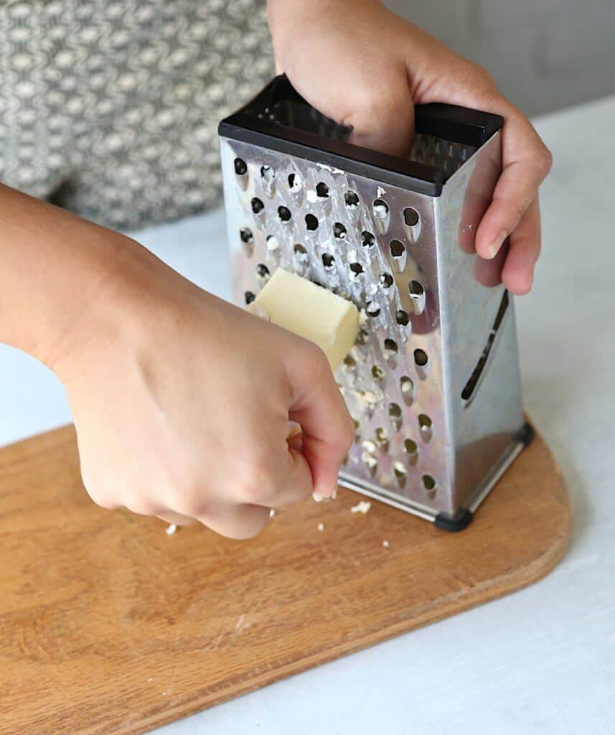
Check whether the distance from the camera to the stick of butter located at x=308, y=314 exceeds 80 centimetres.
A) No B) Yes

A

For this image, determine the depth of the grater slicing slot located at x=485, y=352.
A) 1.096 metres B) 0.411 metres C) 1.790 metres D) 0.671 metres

D

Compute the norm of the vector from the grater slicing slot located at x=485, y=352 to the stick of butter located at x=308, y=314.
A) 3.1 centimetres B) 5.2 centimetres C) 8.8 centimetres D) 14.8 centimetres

C

